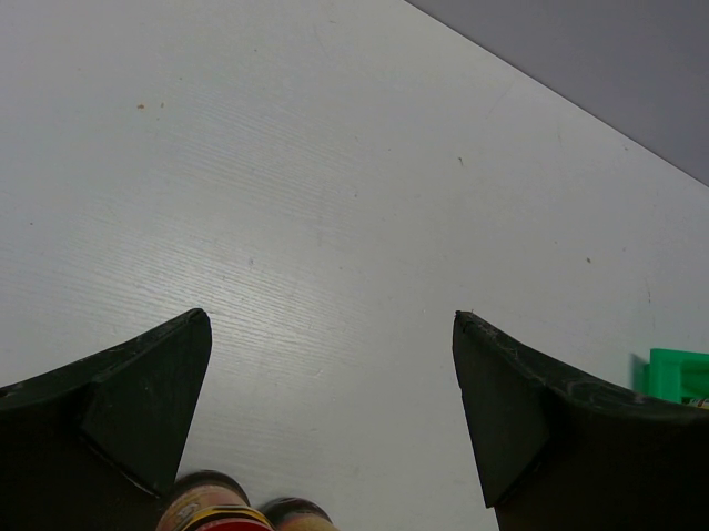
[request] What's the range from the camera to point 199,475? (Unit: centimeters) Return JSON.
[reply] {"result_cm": 30.0}
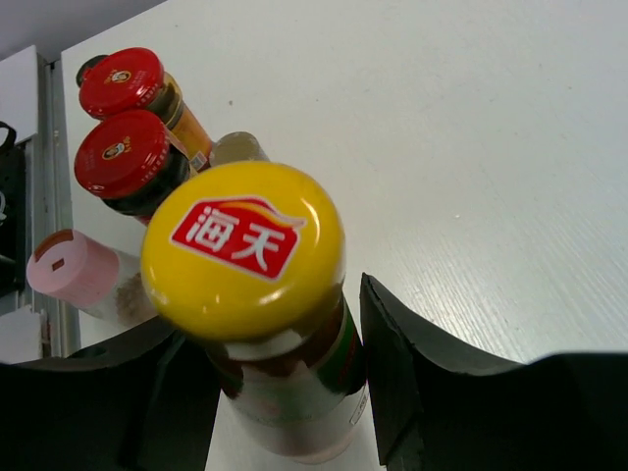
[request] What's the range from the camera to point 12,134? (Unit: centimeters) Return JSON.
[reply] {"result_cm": 48.6}
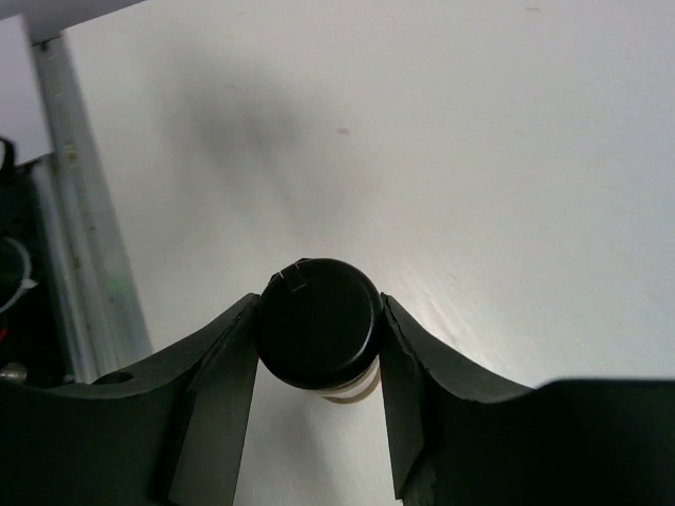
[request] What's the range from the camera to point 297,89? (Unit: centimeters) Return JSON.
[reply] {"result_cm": 38.5}
